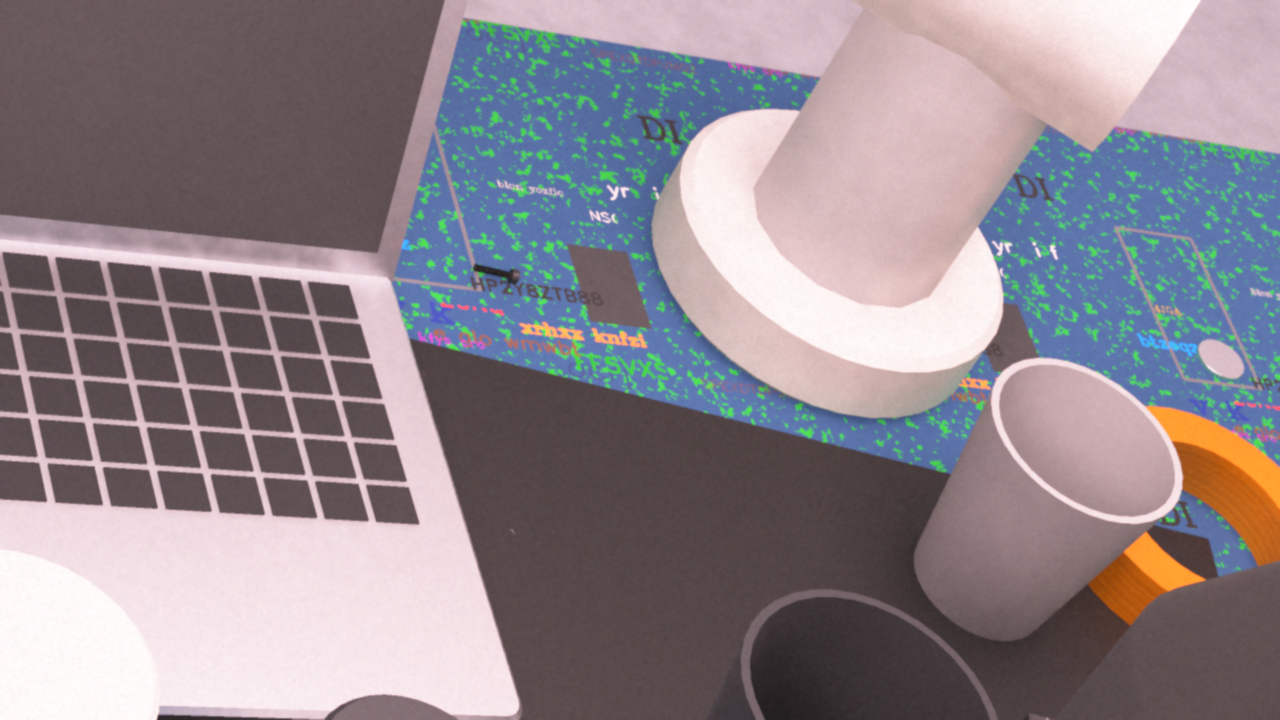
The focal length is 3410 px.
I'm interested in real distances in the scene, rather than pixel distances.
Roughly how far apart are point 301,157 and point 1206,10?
214.3 cm

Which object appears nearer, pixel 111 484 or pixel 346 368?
pixel 111 484

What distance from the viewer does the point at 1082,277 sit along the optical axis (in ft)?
4.77

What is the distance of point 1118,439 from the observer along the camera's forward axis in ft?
4.16

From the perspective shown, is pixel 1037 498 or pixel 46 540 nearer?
pixel 46 540

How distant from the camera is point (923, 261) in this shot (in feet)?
4.29

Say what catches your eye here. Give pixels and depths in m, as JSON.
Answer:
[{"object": "cup", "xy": [1020, 526], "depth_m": 1.220}]

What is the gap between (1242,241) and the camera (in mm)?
1523

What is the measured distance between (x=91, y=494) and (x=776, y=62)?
1.81m

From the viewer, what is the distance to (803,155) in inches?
51.17

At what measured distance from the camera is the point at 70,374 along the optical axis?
3.755ft

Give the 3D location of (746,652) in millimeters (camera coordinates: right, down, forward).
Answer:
(33, 90, 1045)

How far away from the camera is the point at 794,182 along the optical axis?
130.5 centimetres

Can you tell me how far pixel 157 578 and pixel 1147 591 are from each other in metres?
0.40

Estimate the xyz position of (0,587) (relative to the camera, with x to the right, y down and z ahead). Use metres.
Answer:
(-0.167, 0.059, 0.891)

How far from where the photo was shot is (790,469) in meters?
1.29

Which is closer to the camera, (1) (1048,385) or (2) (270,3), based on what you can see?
(2) (270,3)

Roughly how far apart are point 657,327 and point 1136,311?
24.9 cm
